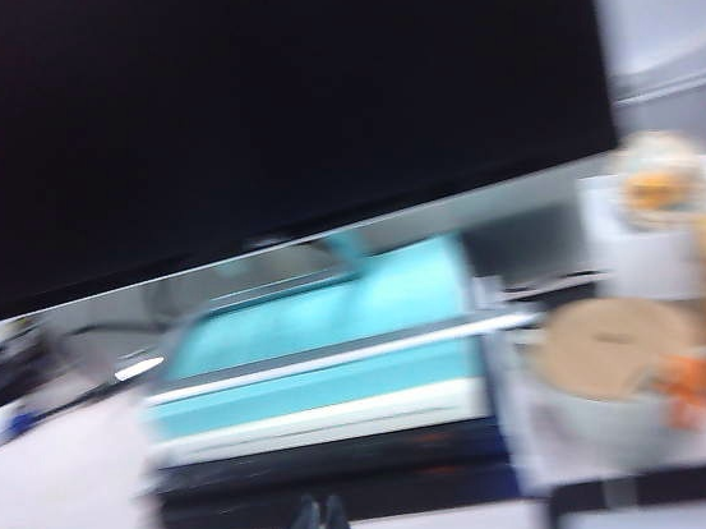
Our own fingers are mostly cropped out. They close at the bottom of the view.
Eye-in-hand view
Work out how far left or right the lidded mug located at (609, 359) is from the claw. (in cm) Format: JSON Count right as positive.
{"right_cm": 14.9}
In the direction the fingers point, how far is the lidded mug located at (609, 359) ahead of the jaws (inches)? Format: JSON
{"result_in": 9.0}
